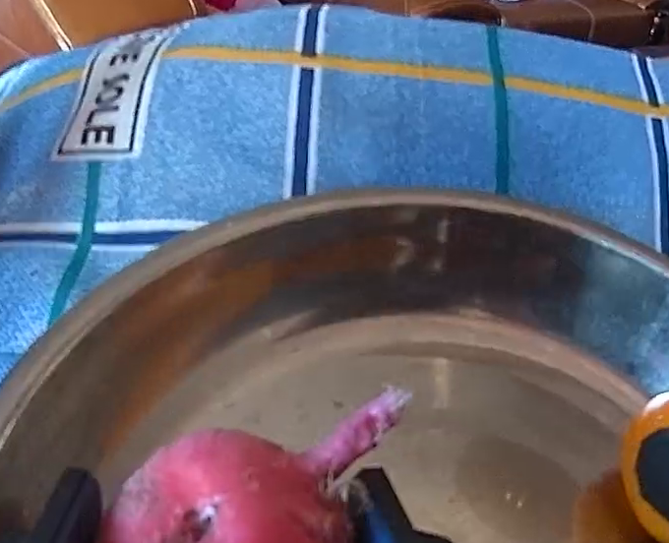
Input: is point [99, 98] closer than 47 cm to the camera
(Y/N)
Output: Y
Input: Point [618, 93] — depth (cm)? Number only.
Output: 24.3
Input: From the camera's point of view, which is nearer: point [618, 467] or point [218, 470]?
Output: point [218, 470]
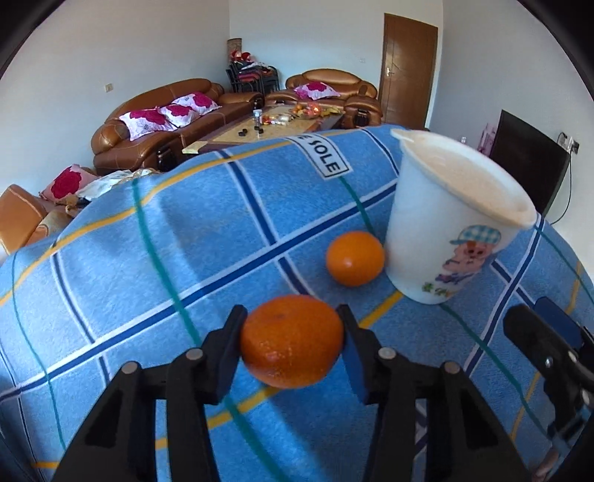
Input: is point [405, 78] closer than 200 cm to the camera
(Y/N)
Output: N
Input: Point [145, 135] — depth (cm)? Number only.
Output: 150.2
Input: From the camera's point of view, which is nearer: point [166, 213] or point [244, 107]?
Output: point [166, 213]
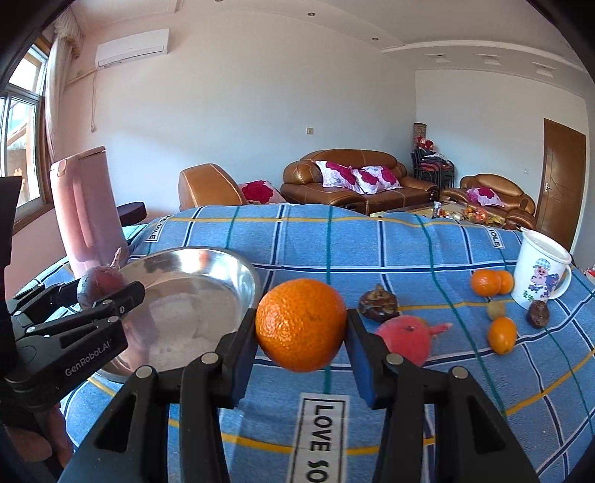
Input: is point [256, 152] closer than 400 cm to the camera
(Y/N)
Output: Y
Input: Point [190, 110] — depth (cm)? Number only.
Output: 180.7
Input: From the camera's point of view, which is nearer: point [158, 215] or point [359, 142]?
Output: point [158, 215]
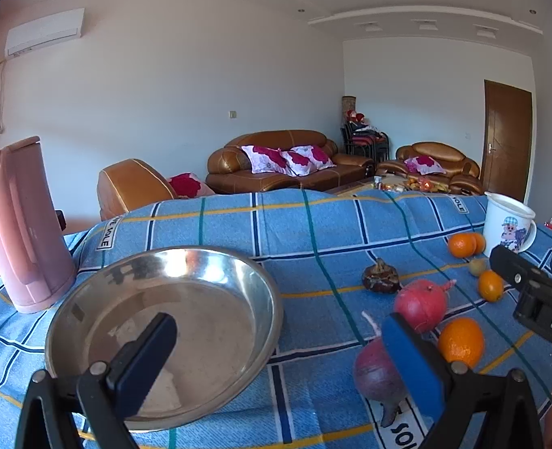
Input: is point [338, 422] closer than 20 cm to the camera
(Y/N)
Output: Y
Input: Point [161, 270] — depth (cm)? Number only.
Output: 28.2
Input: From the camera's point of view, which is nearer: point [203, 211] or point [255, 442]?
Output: point [255, 442]
